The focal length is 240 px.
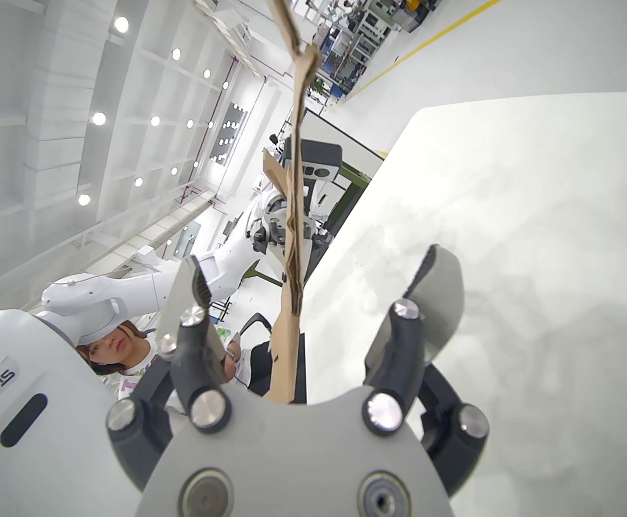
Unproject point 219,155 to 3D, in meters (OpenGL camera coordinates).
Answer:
(-2.372, 2.333, -6.016)

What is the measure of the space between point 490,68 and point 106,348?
2258 mm

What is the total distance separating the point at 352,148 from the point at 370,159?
0.130 m

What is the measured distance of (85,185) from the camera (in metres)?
3.993

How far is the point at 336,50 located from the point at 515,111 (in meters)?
4.687

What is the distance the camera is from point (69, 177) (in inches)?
145.29

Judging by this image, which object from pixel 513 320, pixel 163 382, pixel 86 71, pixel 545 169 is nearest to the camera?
pixel 163 382

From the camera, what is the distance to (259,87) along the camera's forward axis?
5.496 meters

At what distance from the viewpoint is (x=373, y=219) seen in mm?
510

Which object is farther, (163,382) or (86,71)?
(86,71)

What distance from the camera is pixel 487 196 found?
0.267 meters

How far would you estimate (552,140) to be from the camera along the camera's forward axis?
215 millimetres

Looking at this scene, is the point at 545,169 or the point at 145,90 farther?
the point at 145,90

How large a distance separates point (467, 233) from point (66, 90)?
5295mm

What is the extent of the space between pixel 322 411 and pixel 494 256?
259 mm

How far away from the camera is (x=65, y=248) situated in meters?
3.806

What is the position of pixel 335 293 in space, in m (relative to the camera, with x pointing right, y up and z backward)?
(0.057, -0.110, -0.527)

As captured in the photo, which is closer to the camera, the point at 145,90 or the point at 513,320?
the point at 513,320

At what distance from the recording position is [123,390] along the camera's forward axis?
2.329 feet

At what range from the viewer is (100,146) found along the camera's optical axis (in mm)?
3893

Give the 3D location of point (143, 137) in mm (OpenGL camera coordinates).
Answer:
(-3354, 2151, -4514)

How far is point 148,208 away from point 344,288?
6.280 meters

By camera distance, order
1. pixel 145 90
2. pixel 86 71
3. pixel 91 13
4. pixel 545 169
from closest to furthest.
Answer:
pixel 545 169 < pixel 91 13 < pixel 86 71 < pixel 145 90
